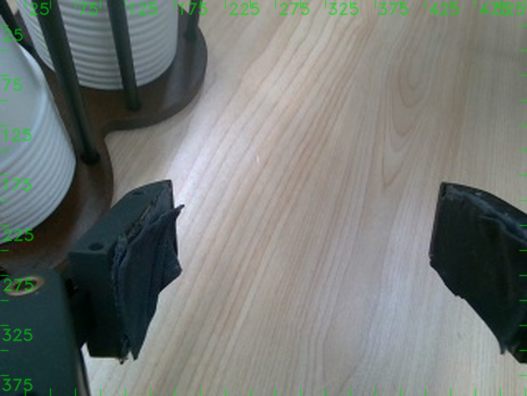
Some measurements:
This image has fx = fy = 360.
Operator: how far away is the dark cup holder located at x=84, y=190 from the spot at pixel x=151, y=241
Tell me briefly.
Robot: roughly 102 millimetres
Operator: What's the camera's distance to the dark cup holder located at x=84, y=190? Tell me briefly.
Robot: Estimated at 167 millimetres.
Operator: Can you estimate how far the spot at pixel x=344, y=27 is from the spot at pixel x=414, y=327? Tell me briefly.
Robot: Estimated: 225 millimetres.
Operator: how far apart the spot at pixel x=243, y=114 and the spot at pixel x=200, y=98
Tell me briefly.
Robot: Just about 28 millimetres.
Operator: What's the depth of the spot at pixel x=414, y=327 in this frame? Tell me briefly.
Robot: About 191 millimetres from the camera.
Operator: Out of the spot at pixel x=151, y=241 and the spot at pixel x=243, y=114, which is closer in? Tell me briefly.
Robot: Going with the spot at pixel x=151, y=241.
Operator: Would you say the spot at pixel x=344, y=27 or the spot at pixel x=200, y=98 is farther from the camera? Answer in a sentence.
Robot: It would be the spot at pixel x=344, y=27.
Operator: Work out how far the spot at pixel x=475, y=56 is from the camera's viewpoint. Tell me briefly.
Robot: Somewhere near 310 millimetres.
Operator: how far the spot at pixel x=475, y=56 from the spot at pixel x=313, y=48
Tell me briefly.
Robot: approx 157 millimetres
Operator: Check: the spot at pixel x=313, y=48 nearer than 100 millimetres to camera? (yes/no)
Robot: no
